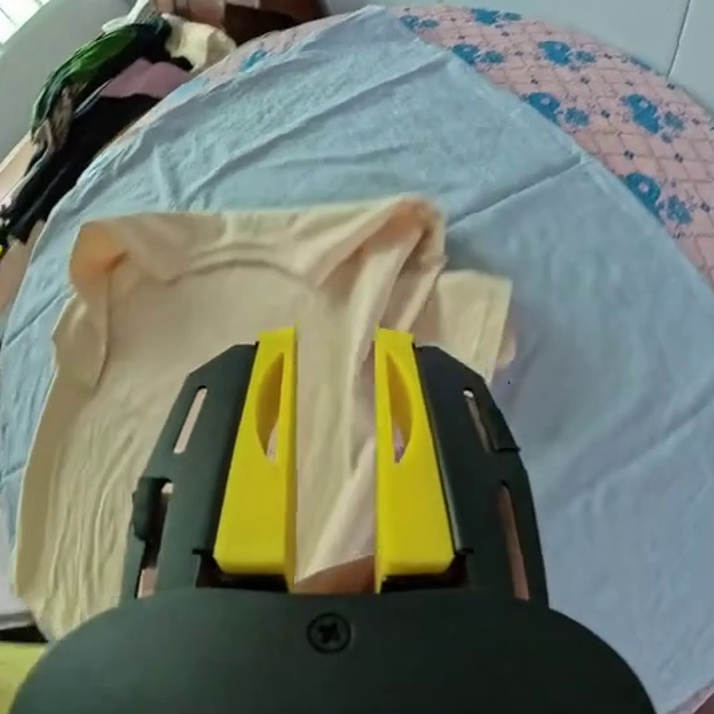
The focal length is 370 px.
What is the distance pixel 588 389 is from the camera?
0.328 meters

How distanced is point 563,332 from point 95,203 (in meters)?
0.845

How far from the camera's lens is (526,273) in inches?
14.82

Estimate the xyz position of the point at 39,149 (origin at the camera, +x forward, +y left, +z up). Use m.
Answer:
(1.244, 1.534, 1.014)

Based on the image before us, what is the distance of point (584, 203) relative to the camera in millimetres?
383

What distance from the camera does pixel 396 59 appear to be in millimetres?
536

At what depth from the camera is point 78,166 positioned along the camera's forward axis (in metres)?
1.234

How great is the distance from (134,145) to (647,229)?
90.0cm

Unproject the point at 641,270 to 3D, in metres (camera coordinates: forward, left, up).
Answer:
(0.345, -0.319, 0.095)

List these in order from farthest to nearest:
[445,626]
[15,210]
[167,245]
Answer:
[15,210] → [167,245] → [445,626]

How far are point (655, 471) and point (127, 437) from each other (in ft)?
2.023

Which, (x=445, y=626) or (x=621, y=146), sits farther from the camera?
(x=621, y=146)

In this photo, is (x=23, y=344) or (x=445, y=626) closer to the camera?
(x=445, y=626)

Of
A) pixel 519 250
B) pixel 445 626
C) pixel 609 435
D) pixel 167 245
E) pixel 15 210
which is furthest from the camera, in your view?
pixel 15 210

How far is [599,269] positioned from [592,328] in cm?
7.2

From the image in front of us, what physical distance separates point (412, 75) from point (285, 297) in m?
0.437

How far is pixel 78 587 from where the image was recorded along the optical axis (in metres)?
0.394

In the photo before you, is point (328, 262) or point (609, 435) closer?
point (609, 435)

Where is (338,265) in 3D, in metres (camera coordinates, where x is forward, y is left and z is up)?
(0.427, 0.021, 0.106)

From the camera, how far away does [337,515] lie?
0.348 metres

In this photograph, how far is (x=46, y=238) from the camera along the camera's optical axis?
63.9 cm

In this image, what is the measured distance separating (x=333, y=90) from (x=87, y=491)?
2.439ft

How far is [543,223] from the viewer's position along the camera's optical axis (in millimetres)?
388
